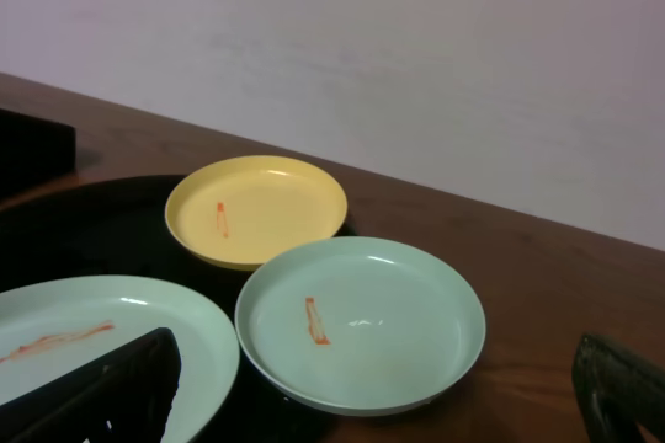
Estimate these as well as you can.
Give me the side offset to the yellow plate at column 257, row 204, measured from the fingertips. Answer in a sentence.
I'd say 12.6 cm left.
Is the yellow plate at column 257, row 204 beyond where the jaws end up after a 70 cm advance along their pointing direction? Write 1 for yes and 0 for no.
0
